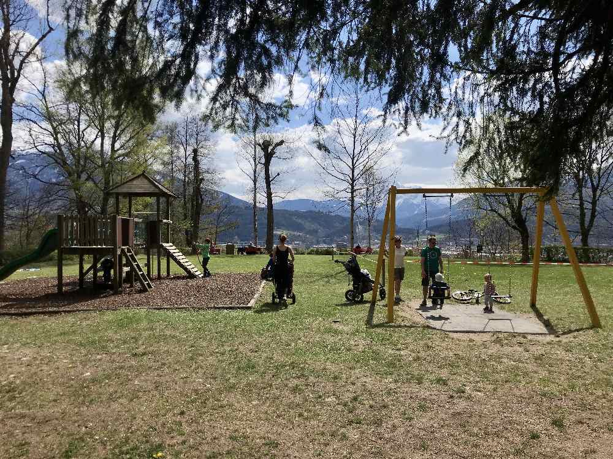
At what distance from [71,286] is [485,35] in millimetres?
14349

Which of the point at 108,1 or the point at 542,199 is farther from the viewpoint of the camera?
the point at 542,199

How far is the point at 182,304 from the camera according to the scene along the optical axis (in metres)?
10.5

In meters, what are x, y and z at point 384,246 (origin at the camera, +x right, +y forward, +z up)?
(1.80, 10.25, -0.39)

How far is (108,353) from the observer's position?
6.27 m

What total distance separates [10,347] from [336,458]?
5.70m

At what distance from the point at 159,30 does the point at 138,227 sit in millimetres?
13556

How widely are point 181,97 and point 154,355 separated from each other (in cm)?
374

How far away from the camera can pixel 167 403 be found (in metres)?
4.44

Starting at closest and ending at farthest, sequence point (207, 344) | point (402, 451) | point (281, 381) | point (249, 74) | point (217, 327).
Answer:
point (402, 451), point (249, 74), point (281, 381), point (207, 344), point (217, 327)

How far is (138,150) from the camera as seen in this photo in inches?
1251

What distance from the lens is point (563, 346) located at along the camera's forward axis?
6539 millimetres

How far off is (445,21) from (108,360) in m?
5.65

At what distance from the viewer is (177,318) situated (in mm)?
8727

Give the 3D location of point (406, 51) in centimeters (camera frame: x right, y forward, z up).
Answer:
(89, 396, 159)

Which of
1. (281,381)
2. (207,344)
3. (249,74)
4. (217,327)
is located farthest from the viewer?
(217,327)

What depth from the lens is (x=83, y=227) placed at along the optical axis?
12484 millimetres

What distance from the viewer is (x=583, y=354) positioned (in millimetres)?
6113

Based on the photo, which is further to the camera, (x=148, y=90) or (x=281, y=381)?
(x=281, y=381)

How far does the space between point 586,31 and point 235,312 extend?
296 inches

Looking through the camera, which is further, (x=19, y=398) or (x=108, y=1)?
(x=19, y=398)

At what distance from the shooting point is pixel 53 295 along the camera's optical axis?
484 inches

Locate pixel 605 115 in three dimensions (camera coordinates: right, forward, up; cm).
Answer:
(280, 414, 107)
